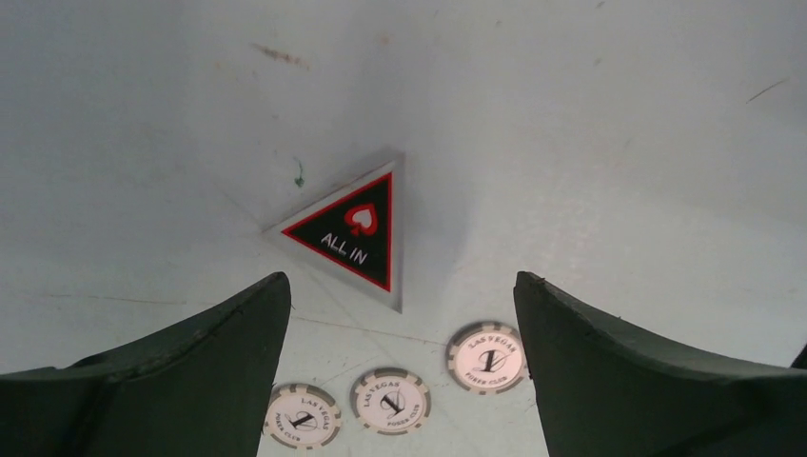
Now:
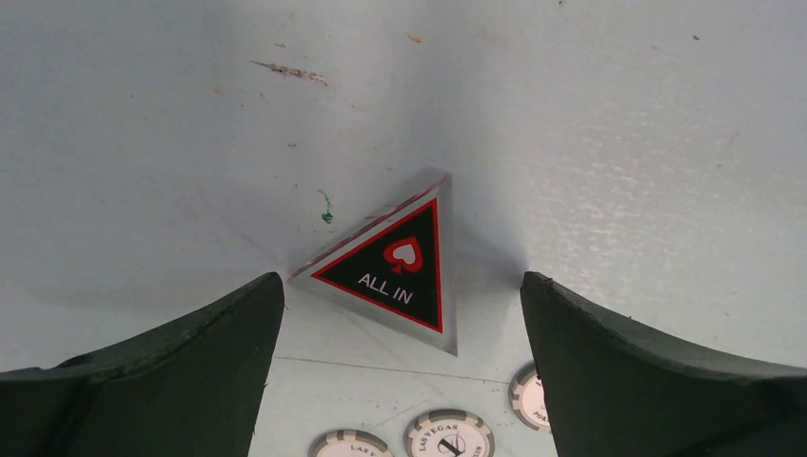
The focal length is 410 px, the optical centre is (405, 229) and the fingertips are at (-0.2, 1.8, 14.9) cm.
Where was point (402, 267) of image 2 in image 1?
[360, 229]
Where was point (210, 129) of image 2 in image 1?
[207, 96]
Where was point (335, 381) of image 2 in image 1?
[292, 334]
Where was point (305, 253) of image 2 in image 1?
[277, 212]
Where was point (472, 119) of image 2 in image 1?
[425, 109]
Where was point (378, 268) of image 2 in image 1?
[339, 229]
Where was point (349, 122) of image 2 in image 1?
[325, 102]
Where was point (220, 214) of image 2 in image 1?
[206, 172]
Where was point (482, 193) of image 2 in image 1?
[431, 171]
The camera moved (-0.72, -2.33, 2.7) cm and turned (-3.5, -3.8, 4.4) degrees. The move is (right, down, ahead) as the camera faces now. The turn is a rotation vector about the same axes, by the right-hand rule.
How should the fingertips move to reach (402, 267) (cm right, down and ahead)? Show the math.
In image 1: (360, 229)
Lens distortion: small
With the camera's turn undone = (360, 229) rotated by (3.5, 3.8, -4.4) degrees = (386, 206)
Shift in y = 206 - 267 = -61 px
Pixels from centre = 206 - 229 = -23 px
Depth = (focal length * move down - pixels from centre * move ahead) / shift = (410 * (-2.33) - (-23) * 2.7) / (-61) = (-955.3 - (-62.1)) / (-61) = -893.2 / (-61) = 14.6 cm
Right of the camera = (x - centre x) * depth / focal length = (402 - 405) * 14.6 / 410 = -0.1 cm
Down from the camera = (y - centre y) * depth / focal length = (267 - 229) * 14.6 / 410 = 1.4 cm
Offset = (right, down, depth) - fingertips = (-0.1, 1.4, 14.6) - (-0.2, 1.8, 14.9) = (0.1, -0.4, -0.3) cm
Between the fingers? yes
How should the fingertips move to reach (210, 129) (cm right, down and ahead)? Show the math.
In image 1: (207, 96)
Lens distortion: small
With the camera's turn undone = (207, 96) rotated by (3.5, 3.8, -4.4) degrees = (226, 87)
Shift in y = 87 - 129 = -42 px
Pixels from centre = 87 - 229 = -142 px
Depth = (focal length * move down - pixels from centre * move ahead) / shift = (410 * (-2.33) - (-142) * 2.7) / (-42) = (-955.3 - (-383.4)) / (-42) = -571.9 / (-42) = 13.6 cm
Right of the camera = (x - centre x) * depth / focal length = (210 - 405) * 13.6 / 410 = -6.5 cm
Down from the camera = (y - centre y) * depth / focal length = (129 - 229) * 13.6 / 410 = -3.3 cm
Offset = (right, down, depth) - fingertips = (-6.5, -3.3, 13.6) - (-0.2, 1.8, 14.9) = (-6.3, -5.1, -1.3) cm
Between the fingers? no
